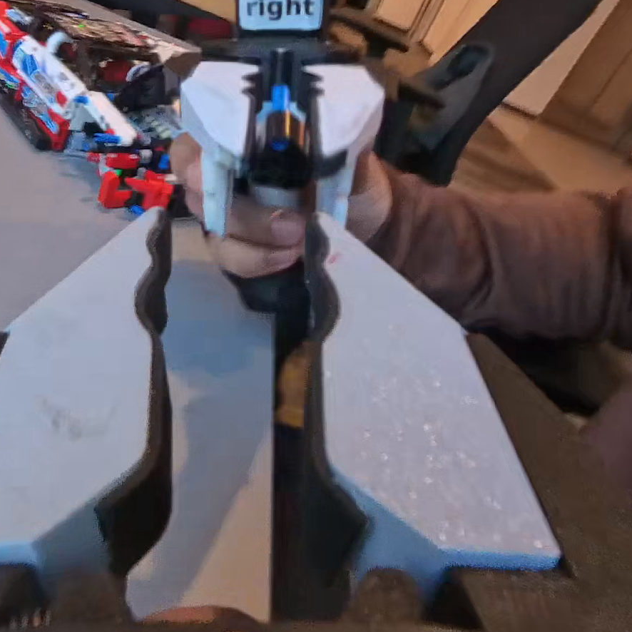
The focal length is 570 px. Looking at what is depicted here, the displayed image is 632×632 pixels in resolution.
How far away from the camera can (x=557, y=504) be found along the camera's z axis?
0.07 meters

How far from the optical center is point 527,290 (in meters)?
0.43

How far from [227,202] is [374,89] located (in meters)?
0.06

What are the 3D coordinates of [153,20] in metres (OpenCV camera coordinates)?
(-0.234, -0.426, 0.760)

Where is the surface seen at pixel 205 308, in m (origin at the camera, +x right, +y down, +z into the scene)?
(-0.066, -0.007, 0.325)

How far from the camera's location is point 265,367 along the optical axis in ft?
1.01

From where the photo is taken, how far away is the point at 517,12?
1.28m

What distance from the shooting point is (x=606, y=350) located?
0.50 metres

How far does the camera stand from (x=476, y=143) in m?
4.37

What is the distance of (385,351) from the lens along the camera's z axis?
0.306 feet

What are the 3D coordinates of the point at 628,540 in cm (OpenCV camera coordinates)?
(3.4, 2.4, 7.2)

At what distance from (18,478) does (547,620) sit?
60 mm

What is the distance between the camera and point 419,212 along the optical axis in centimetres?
38.4

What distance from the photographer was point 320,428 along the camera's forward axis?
0.261 ft
